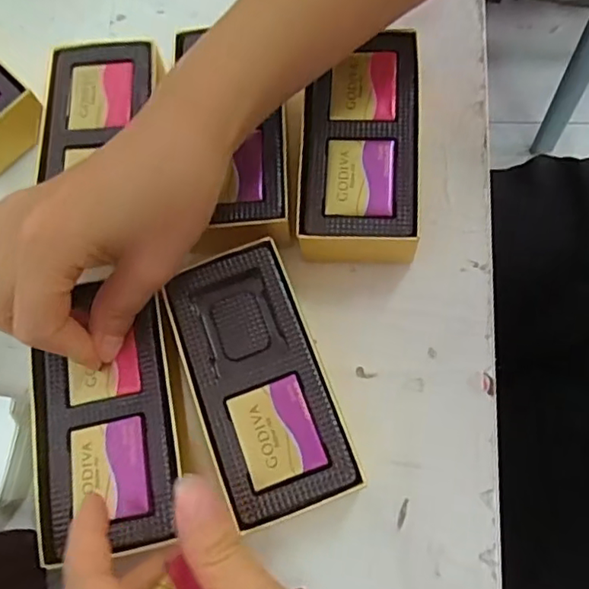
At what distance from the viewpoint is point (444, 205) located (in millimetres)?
290

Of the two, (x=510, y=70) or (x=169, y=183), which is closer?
(x=169, y=183)

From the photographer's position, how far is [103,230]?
0.206 metres

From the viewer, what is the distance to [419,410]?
0.259 m

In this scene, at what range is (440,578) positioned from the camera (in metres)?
0.238

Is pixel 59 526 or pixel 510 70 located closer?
pixel 59 526

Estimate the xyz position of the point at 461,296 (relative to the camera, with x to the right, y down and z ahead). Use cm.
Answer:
(8.1, 0.1, 27.5)

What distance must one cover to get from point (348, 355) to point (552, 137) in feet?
3.234

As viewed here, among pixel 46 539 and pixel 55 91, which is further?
pixel 55 91

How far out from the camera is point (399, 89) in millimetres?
279

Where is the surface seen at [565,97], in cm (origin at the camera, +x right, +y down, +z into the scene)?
(48.1, -35.1, 100.8)

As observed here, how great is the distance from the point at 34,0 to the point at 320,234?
0.255 metres

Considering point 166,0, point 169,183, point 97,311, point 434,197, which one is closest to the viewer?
point 169,183

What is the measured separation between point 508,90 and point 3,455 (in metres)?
1.162

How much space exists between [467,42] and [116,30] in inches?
8.23

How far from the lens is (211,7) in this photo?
0.348 metres

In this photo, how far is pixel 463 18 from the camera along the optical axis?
1.065 ft

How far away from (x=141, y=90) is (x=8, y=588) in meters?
0.231

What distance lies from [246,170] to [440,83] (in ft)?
0.409

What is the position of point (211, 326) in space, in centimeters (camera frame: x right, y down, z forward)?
(-3.7, 1.5, 25.5)

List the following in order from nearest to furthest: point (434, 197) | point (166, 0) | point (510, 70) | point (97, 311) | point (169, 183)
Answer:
1. point (169, 183)
2. point (97, 311)
3. point (434, 197)
4. point (166, 0)
5. point (510, 70)

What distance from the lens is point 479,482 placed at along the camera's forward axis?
0.811ft

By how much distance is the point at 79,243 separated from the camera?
0.204 meters
